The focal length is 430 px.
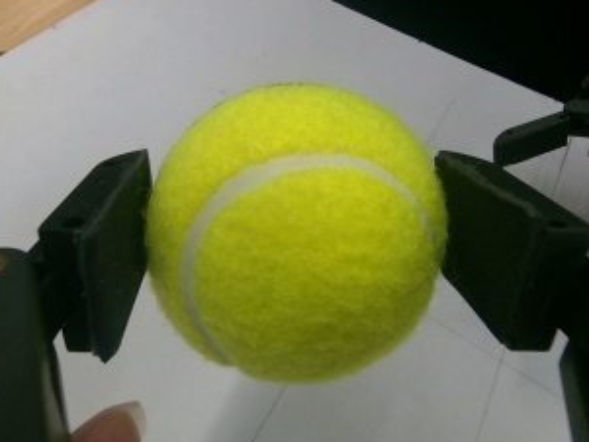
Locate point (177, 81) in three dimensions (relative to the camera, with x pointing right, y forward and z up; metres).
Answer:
(-0.091, 0.319, 0.108)

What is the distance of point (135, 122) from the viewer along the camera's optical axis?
0.289m

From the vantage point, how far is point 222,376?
0.684ft

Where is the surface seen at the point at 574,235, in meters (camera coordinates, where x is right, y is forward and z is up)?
(0.049, 0.077, -0.003)

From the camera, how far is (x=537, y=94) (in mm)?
390

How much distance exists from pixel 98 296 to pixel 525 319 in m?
0.082

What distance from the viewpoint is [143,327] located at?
0.701 ft

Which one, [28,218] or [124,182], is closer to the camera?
[124,182]

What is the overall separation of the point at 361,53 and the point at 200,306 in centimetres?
34.4

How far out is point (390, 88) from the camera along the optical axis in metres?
0.356

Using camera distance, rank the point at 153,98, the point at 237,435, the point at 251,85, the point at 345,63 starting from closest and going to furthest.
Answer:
the point at 237,435, the point at 153,98, the point at 251,85, the point at 345,63

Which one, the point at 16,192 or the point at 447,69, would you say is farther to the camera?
the point at 447,69

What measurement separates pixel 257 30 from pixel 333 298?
348 mm

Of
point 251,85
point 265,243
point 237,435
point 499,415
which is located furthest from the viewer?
point 251,85

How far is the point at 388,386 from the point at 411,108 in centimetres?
22.1

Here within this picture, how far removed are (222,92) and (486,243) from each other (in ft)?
0.879

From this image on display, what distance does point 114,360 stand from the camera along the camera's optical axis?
20.2 cm

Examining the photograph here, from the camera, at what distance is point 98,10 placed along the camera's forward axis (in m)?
0.353

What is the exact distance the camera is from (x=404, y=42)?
39.8 centimetres

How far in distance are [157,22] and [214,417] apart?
0.319m

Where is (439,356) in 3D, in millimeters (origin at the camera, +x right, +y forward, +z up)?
(78, 236, -74)

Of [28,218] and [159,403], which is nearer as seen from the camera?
[159,403]

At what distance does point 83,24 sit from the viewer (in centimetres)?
34.0
